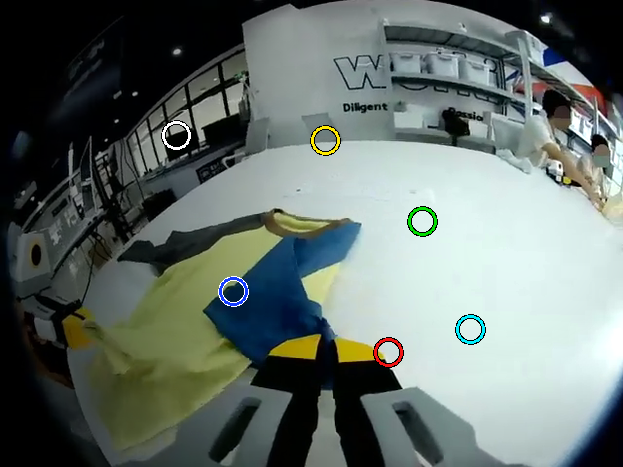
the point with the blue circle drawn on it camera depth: 6.7 inches
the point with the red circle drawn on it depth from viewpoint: 5.5 inches
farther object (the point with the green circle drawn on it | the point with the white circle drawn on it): the point with the white circle drawn on it
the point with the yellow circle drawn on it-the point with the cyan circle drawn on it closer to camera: the point with the cyan circle drawn on it
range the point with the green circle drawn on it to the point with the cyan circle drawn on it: 7.0 inches
